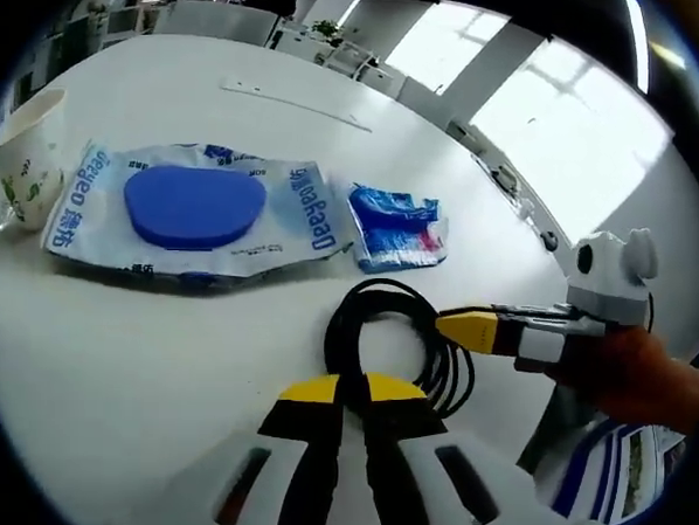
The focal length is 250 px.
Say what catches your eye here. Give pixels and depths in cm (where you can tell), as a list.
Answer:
- wipes pack [189,211]: 13.0 cm
- coiled black cable [388,333]
- paper cup [26,140]
- blue packet [396,226]: 23.4 cm

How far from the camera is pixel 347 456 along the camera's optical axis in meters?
0.106

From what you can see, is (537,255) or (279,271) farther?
(537,255)

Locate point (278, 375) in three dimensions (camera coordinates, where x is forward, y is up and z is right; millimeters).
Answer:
(118, -60, -38)

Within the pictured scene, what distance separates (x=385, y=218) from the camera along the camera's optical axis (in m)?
0.218

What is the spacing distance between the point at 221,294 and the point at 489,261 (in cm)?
38.8

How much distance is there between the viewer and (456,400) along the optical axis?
0.166 m

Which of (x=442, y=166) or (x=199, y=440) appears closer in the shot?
(x=199, y=440)

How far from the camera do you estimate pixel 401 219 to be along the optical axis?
23.2 centimetres

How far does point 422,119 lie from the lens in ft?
3.262

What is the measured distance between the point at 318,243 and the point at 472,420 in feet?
0.639

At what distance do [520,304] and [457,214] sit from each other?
19.8cm

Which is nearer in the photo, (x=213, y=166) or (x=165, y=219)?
(x=165, y=219)

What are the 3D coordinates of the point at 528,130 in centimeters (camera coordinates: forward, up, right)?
(173.2, 134.5, 179.8)

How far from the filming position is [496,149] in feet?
6.692

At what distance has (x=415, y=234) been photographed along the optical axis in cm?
25.5

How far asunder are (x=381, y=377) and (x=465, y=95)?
3.275 meters

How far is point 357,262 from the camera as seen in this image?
0.653 ft
